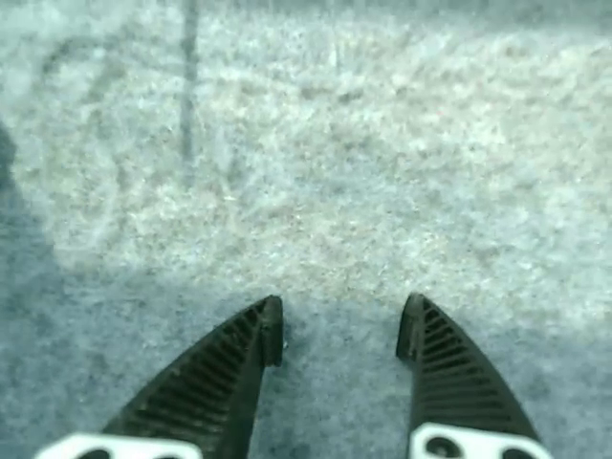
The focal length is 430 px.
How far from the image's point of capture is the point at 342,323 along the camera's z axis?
4.80 inches

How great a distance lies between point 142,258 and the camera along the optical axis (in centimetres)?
12.4

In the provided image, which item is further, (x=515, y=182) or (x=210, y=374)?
(x=515, y=182)

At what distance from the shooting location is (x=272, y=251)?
12.2 cm

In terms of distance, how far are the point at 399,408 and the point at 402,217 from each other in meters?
0.054

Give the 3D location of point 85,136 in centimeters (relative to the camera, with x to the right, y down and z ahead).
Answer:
(-6.7, -2.7, 12.4)

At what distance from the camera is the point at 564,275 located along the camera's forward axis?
0.117 metres

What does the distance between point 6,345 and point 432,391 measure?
4.80 inches

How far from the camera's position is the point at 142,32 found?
12.3 cm

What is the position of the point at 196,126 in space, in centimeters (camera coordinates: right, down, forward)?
(-3.4, -2.9, 12.2)

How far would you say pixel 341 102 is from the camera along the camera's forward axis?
0.120 metres

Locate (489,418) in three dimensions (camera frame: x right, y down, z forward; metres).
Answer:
(0.032, 0.036, 0.082)

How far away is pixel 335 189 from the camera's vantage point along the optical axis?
120mm

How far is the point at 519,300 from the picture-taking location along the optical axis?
0.388 ft

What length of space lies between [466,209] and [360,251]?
0.031 meters

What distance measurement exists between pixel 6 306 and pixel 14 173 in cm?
3.9

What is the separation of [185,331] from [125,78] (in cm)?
7.4

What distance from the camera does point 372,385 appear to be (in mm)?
122

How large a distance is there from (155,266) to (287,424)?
5.9 centimetres

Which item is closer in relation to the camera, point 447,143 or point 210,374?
point 210,374

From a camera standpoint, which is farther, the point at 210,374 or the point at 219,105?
the point at 219,105
